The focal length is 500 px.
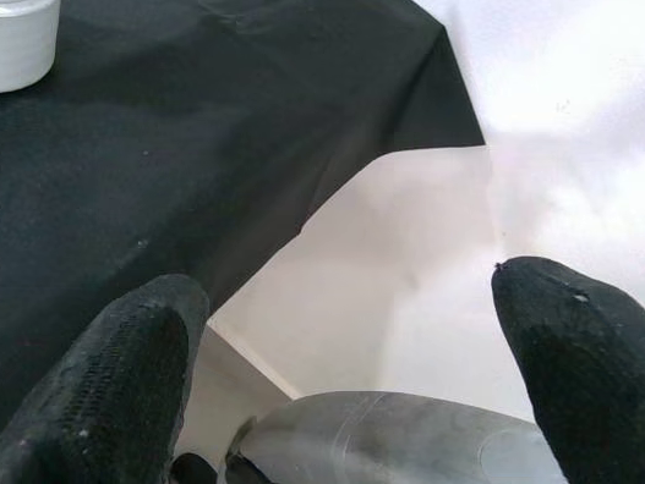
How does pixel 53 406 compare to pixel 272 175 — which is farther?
pixel 272 175

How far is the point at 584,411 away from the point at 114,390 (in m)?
0.07

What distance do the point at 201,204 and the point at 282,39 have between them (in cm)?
18.0

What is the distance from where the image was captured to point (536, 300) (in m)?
0.09

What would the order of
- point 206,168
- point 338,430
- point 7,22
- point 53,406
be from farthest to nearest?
1. point 338,430
2. point 206,168
3. point 7,22
4. point 53,406

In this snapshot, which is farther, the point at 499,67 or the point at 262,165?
the point at 499,67

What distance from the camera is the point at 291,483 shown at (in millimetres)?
455

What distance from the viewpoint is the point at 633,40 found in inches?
15.26

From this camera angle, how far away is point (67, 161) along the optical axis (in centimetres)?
23.9

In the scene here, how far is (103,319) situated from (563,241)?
0.51 meters

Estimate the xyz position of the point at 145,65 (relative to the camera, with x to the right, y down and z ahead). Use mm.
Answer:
(-108, -108, 298)

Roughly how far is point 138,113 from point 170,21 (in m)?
0.10

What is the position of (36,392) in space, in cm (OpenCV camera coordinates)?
(-3.8, 2.0, 6.7)

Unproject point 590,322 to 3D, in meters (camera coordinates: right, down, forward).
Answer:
(0.039, 0.012, 0.073)

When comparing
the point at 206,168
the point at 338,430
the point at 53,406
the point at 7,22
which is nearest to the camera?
the point at 53,406

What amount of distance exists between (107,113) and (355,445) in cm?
28.4

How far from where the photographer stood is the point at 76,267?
215 mm

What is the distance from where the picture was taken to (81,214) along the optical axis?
0.23 meters

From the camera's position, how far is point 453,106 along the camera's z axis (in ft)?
1.60

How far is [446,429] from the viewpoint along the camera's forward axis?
33.5 cm

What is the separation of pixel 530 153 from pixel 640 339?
17.56 inches

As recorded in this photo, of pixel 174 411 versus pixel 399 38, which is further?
pixel 399 38

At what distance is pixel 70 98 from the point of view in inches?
10.20
